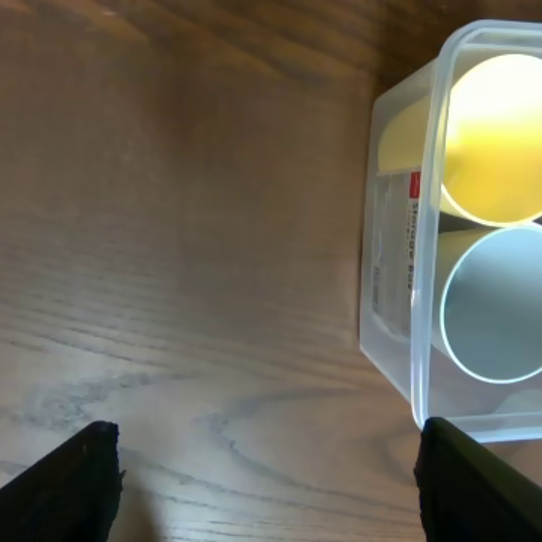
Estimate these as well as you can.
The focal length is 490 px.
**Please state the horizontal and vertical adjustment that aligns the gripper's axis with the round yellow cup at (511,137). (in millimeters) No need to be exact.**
133 mm to the right and 23 mm up.

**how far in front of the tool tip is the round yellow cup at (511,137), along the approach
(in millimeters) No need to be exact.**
191 mm.

